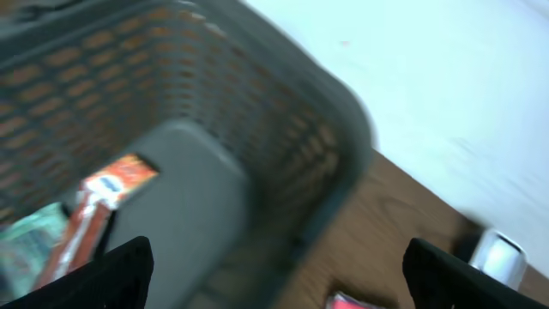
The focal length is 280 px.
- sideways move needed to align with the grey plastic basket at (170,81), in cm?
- 15.3 cm to the left
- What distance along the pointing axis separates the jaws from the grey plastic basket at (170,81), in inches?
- 13.1 in
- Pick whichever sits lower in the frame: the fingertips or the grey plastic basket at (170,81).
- the fingertips
